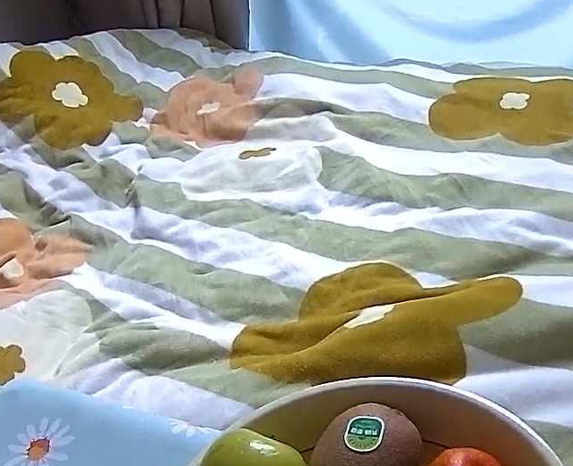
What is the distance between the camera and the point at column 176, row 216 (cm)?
100.8 centimeters

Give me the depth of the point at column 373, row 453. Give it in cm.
29.5 centimeters

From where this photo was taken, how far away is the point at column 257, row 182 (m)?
1.025 meters

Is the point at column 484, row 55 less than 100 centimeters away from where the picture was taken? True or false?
false

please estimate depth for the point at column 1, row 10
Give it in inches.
59.3 inches

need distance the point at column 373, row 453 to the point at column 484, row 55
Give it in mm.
1352 millimeters

